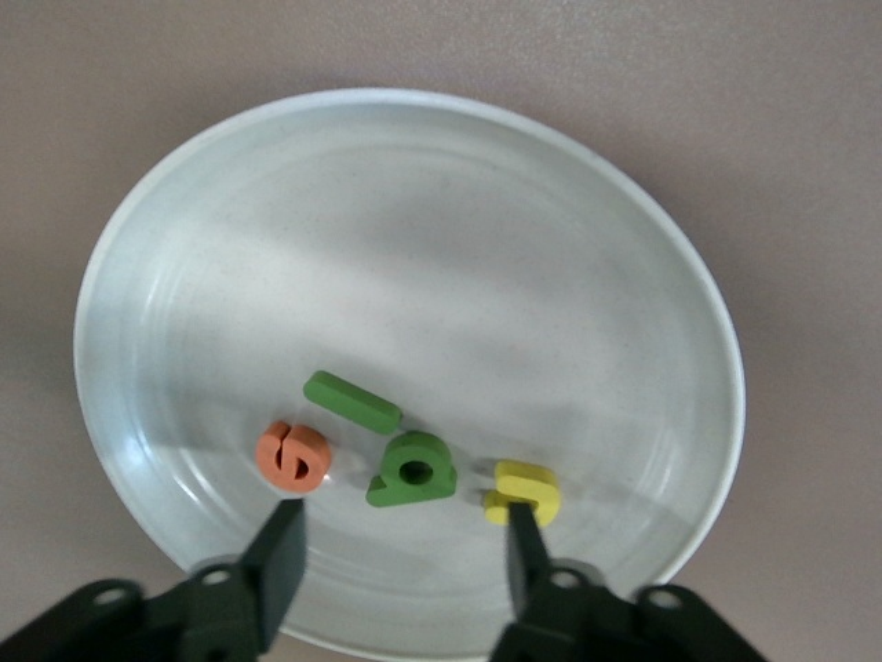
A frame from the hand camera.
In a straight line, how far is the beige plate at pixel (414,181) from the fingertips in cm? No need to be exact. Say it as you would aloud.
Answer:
Ten centimetres.
